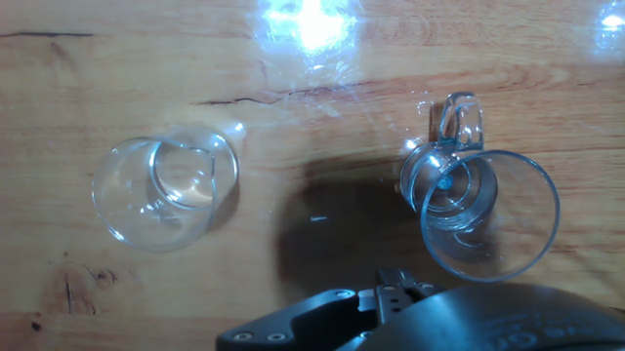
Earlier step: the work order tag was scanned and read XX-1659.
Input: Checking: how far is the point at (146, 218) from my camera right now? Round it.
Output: about 43 centimetres
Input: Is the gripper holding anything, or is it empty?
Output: It looks empty
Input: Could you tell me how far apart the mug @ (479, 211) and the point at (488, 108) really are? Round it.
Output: about 10 centimetres
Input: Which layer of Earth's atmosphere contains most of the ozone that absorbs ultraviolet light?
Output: Most of that ozone is in the stratosphere.
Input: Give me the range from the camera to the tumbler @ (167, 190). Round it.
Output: about 42 centimetres
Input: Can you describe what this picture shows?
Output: Seen from above, two clear glass vessels, one of them with a handle, stand on a wood-grain surface with part of a dark gripper at the bottom edge.
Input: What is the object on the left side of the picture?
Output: It is a clear drinking glass without a handle.
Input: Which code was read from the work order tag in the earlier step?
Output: The work order tag read XX-1659.
